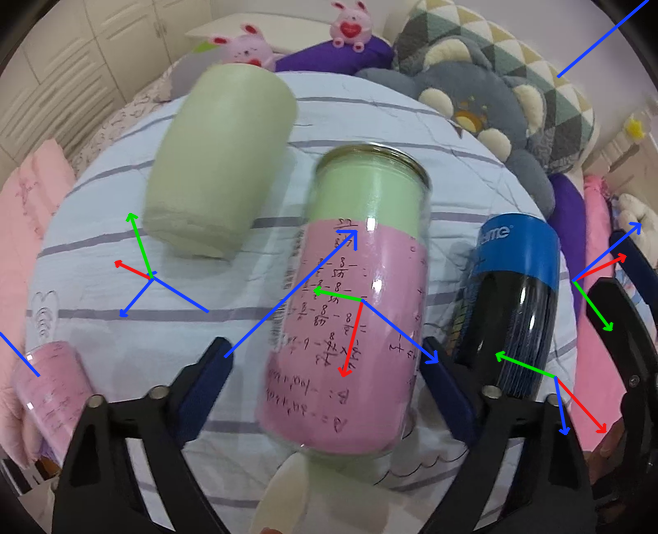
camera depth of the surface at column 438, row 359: 8.6 centimeters.
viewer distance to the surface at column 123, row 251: 14.2 centimeters.
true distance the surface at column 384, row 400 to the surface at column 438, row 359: 2.7 centimeters.
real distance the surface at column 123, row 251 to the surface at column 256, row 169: 12.0 centimeters.
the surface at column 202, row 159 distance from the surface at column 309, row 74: 19.7 centimeters.
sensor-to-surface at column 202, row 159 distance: 10.2 centimeters.
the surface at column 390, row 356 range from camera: 8.2 centimeters.
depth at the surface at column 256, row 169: 12.3 centimeters.
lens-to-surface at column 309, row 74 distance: 21.2 centimeters.
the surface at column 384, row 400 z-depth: 7.7 centimeters.
